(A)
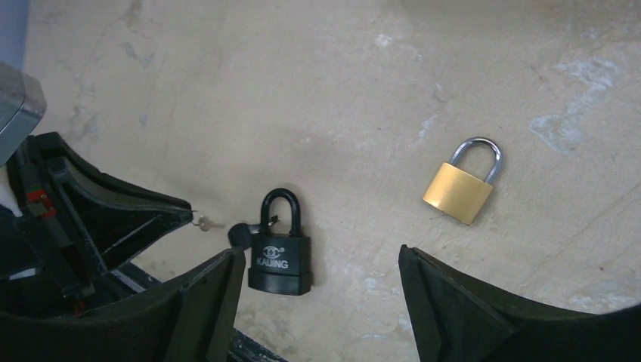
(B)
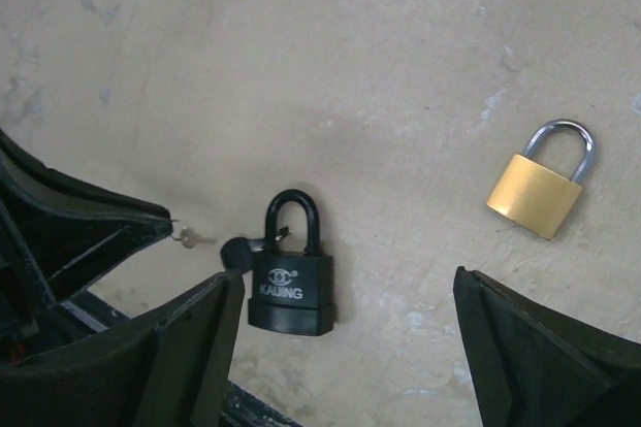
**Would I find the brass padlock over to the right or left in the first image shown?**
right

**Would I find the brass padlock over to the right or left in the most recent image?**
right

